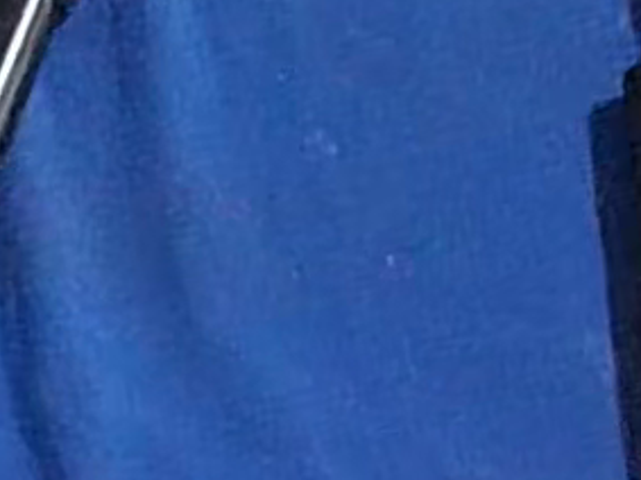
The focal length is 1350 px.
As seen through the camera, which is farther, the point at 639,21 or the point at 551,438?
the point at 639,21

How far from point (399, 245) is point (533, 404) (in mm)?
74

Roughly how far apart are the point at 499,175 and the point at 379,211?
0.153 ft

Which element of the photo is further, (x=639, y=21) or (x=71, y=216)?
(x=639, y=21)

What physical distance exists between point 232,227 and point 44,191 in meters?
0.065

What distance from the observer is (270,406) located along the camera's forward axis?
448 mm

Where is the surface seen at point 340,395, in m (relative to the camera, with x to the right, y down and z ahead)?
(0.007, 0.052, 0.452)

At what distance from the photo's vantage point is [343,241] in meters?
0.479

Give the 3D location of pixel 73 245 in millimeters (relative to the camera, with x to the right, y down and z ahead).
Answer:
(-83, 2, 468)

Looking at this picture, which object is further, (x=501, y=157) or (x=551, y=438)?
(x=501, y=157)

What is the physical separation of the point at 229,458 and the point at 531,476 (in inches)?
3.88

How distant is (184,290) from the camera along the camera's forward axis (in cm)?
46.5

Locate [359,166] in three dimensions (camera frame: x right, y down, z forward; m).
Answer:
(0.014, -0.027, 0.492)

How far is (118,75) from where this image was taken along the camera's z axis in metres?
0.500

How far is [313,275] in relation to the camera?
1.547ft

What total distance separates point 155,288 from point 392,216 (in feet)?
0.287

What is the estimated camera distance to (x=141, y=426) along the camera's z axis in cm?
43.9

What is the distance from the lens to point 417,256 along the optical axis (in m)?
0.476

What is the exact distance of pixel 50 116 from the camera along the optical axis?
488mm

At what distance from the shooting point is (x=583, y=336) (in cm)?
46.1

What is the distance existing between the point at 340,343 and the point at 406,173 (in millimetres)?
71
